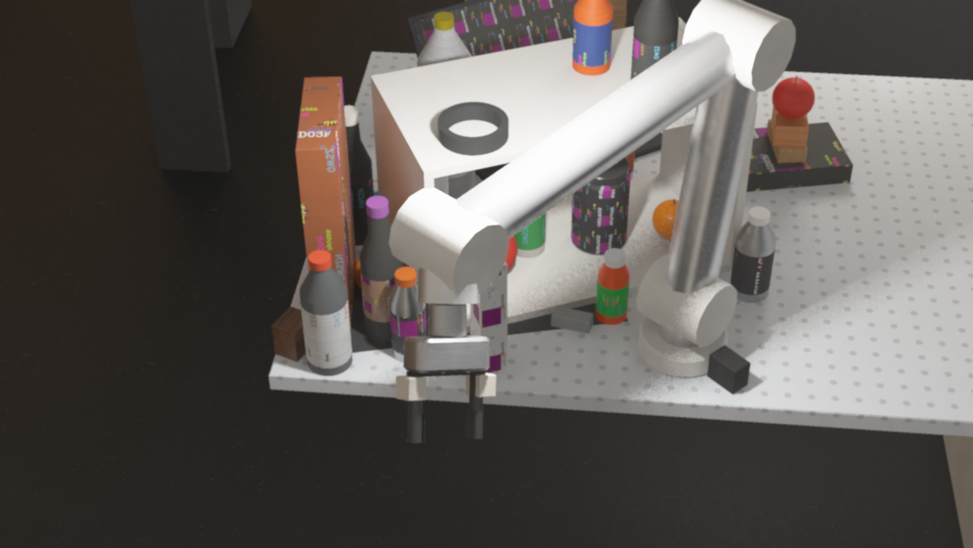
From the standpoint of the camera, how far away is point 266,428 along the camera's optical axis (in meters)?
3.144

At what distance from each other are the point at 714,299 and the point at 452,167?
15.79 inches

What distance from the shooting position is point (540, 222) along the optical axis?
2.249 metres

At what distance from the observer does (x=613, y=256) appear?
2.123m

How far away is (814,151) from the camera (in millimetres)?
2462

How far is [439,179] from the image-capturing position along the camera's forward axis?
2.319 m

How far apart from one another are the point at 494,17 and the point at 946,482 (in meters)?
1.334

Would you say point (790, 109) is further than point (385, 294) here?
Yes

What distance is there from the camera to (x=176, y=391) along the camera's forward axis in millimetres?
3233

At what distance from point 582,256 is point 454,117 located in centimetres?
36.1

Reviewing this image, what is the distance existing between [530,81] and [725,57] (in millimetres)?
390

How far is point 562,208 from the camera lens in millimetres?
2380

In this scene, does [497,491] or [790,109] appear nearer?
[790,109]

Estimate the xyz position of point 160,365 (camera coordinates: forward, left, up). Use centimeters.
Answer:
(329.8, 72.5, -20.3)

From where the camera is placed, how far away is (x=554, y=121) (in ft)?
6.742

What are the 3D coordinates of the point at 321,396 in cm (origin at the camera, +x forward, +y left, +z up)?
(321.9, 35.8, -26.4)

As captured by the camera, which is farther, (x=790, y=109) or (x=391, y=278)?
(x=790, y=109)
